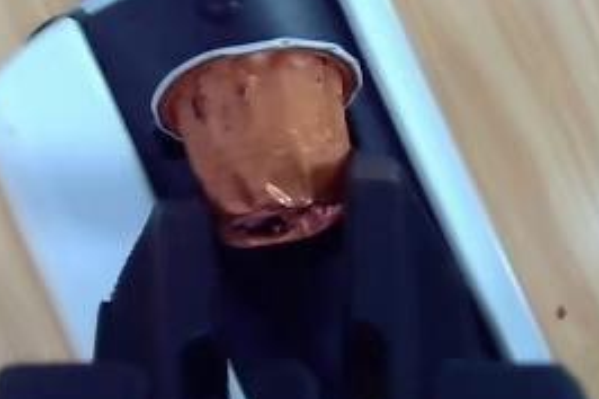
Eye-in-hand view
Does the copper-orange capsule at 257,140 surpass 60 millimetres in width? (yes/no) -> no
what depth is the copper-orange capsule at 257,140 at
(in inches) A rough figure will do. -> around 4 inches
